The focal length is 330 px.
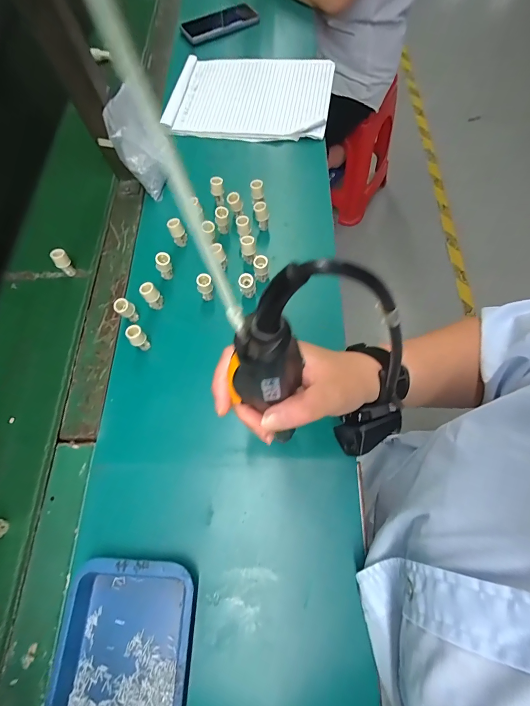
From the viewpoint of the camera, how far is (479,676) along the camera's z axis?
16.5 centimetres

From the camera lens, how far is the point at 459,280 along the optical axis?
126.2 cm

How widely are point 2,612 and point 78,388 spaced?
9.40 inches

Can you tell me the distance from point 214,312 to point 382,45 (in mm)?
913

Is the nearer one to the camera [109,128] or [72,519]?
[72,519]

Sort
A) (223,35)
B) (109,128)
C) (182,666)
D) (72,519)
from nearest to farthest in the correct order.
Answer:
(182,666) → (72,519) → (109,128) → (223,35)

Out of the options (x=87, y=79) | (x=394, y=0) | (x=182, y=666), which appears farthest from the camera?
(x=394, y=0)

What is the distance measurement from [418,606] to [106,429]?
0.353m

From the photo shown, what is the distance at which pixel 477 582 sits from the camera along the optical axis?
0.182 m

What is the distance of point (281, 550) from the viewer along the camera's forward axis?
0.348 metres

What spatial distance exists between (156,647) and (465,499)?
0.317 meters

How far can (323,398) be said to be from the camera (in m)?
0.221

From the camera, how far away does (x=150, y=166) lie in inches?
20.21

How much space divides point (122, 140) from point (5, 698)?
654 mm

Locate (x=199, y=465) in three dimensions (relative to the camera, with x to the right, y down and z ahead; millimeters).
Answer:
(-76, 131, 382)

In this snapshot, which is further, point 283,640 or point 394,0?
point 394,0

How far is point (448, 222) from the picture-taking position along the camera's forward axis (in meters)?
1.339

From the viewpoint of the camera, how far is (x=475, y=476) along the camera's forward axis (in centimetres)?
21.3

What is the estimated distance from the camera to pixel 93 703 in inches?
11.78

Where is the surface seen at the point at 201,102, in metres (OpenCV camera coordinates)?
(-0.122, -0.482, 0.634)

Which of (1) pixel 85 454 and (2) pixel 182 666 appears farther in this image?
(1) pixel 85 454

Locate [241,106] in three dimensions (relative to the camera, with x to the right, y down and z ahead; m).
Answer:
(-0.044, -0.471, 0.628)

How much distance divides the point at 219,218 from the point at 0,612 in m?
0.524
